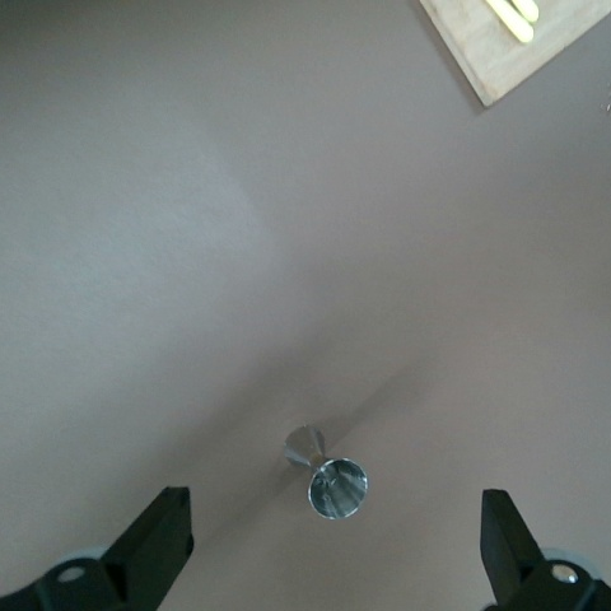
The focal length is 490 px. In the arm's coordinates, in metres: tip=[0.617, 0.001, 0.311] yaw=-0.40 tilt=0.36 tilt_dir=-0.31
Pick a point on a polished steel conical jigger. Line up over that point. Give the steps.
Polished steel conical jigger: at (337, 486)
Where the gripper would land: (239, 362)
Error right in the image ≈ 0.062 m
Error up in the image ≈ -0.088 m
Image right, in the arm's axes = (cos(yaw), sin(yaw)) = (cos(-0.40), sin(-0.40)) = (0.921, -0.389)
Image up, in the arm's axes = (-sin(yaw), cos(yaw)) = (0.389, 0.921)
Move = error right × image right + error up × image up = 0.062 × (0.921, -0.389) + (-0.088) × (0.389, 0.921) = (0.023, -0.105) m
Target = tip + move = (0.617, 0.001) + (0.023, -0.105) = (0.640, -0.104) m
Length of the move = √(0.023² + (-0.105)²) = 0.107 m
Lined up already (within 0.02 m)? 0.107 ≥ 0.02, so no
